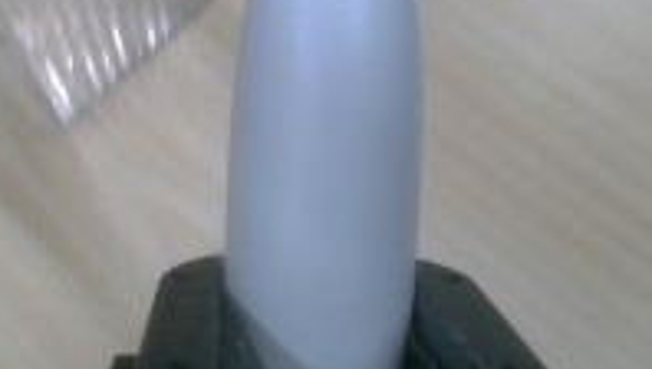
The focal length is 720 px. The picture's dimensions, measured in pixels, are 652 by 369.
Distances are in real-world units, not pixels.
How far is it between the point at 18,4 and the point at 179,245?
80mm

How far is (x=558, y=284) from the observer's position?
21.8 centimetres

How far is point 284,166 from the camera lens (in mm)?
85

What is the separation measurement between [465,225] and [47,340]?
0.129 m

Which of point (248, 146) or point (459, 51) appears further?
point (459, 51)

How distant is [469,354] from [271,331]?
2.3cm

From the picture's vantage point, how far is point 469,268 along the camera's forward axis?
0.714 feet

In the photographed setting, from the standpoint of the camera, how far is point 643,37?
10.08 inches

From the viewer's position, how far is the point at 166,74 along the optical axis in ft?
0.769

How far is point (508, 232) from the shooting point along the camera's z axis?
223 millimetres

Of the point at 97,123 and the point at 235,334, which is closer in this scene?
the point at 235,334

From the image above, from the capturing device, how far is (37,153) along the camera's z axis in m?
0.219

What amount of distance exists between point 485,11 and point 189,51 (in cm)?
10.0

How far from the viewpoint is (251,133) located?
0.287ft

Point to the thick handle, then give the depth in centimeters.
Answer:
(321, 268), 8.5 centimeters

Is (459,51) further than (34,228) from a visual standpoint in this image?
Yes

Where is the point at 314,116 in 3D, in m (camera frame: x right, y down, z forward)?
(-0.002, -0.008, 0.085)

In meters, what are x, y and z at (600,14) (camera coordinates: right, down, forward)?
(0.090, -0.055, 0.258)
